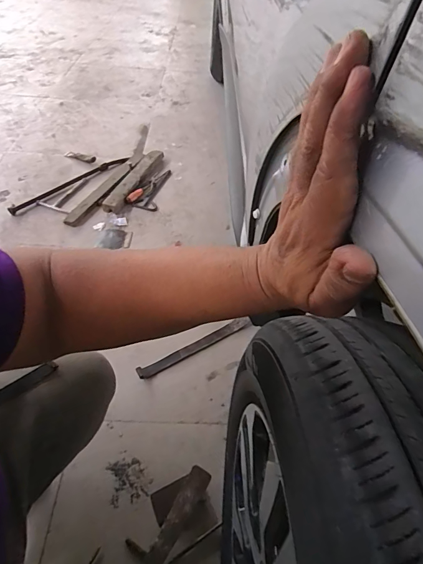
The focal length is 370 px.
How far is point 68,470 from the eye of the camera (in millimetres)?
817

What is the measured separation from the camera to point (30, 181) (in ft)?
4.77

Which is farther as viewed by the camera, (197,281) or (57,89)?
(57,89)

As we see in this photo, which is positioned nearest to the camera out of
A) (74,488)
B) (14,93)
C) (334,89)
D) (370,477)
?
(334,89)

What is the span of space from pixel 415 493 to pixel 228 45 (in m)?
2.03

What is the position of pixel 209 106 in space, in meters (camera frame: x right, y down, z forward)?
(-0.009, -0.946, 1.969)

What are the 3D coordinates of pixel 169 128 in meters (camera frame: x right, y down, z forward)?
(-0.214, -0.782, 1.855)

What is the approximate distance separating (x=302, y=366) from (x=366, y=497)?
0.403 ft

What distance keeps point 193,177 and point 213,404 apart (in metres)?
0.99

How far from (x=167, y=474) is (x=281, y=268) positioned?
71.7cm

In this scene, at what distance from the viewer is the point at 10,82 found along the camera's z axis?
2056 millimetres

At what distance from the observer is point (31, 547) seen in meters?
0.71

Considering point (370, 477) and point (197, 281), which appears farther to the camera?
point (197, 281)

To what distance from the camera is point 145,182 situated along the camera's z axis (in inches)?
59.00

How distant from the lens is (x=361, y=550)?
0.718 ft

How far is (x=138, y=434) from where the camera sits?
2.854 ft

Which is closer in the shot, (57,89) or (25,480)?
(25,480)

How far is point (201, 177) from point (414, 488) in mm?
1464

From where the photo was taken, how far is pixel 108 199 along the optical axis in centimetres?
137.4

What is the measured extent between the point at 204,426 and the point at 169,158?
1204mm

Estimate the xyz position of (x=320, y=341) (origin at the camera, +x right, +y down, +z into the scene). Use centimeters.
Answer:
(10.8, 5.8, 36.3)

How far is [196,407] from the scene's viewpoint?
3.030ft

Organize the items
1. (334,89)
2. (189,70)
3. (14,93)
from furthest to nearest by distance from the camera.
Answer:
1. (189,70)
2. (14,93)
3. (334,89)
